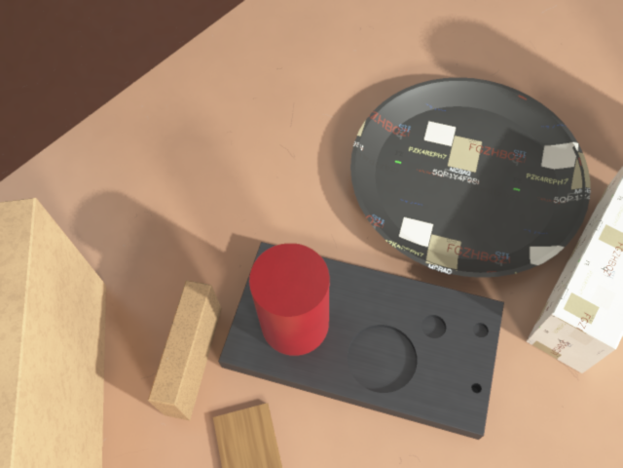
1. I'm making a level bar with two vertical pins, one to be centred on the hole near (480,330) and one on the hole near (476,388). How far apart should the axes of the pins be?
4 centimeters
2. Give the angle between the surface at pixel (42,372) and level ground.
90°
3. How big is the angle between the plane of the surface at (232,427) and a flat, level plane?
0°
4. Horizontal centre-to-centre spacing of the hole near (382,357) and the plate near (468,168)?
15 centimeters
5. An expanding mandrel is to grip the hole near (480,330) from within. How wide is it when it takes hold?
1 centimeter
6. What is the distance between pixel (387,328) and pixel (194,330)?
12 centimeters
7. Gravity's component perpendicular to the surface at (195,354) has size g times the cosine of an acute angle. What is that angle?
89°
